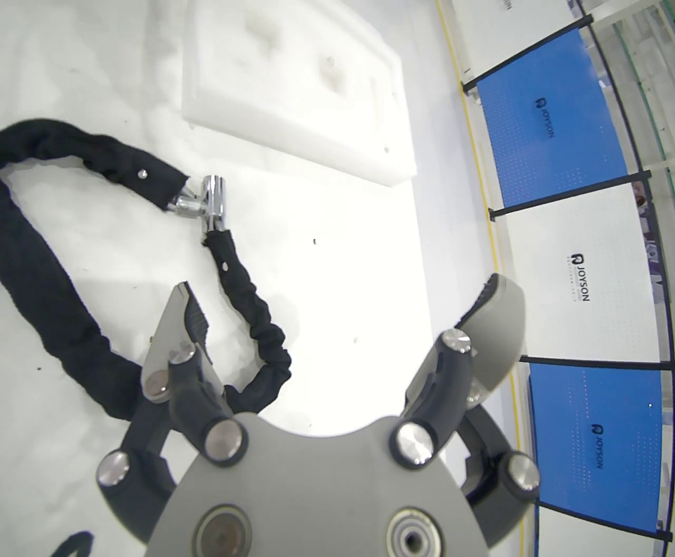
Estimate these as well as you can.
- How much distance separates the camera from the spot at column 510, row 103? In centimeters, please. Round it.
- 228 centimeters
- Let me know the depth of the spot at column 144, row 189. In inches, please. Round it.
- 7 inches
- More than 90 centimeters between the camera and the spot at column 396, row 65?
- No
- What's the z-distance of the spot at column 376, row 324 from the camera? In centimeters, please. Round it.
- 34 centimeters
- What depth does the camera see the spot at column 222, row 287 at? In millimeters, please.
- 205 millimeters
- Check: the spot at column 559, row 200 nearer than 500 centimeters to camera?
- Yes
